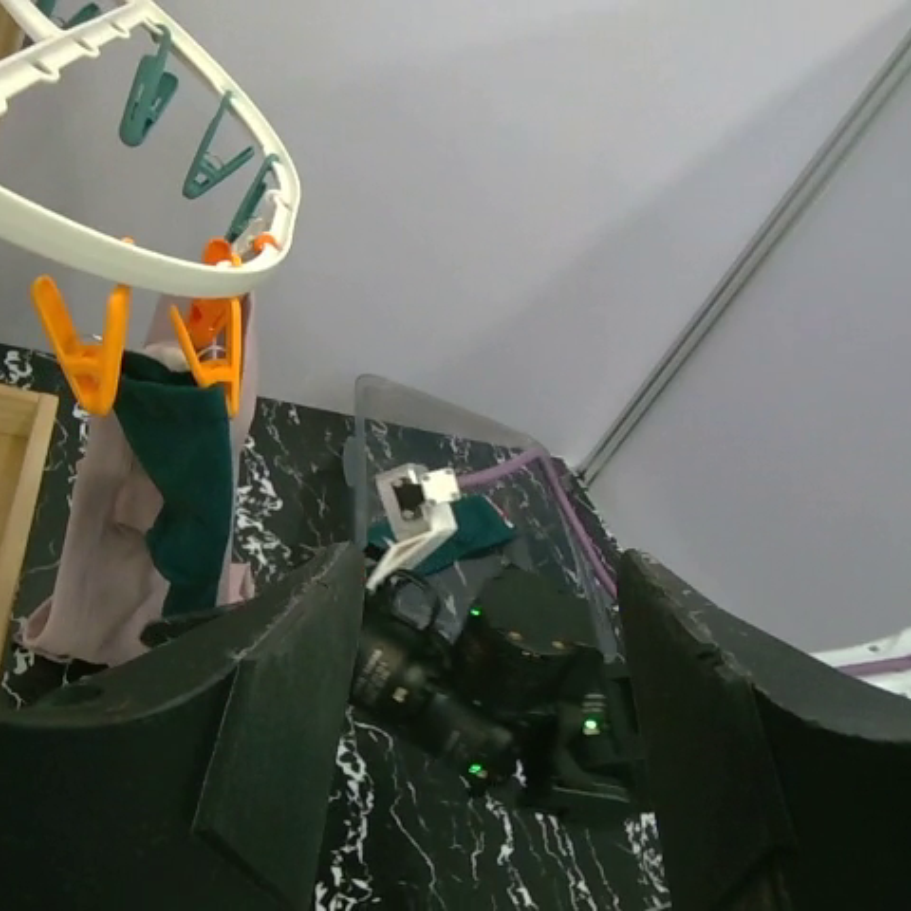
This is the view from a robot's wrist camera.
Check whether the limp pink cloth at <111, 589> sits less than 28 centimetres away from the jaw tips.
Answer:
no
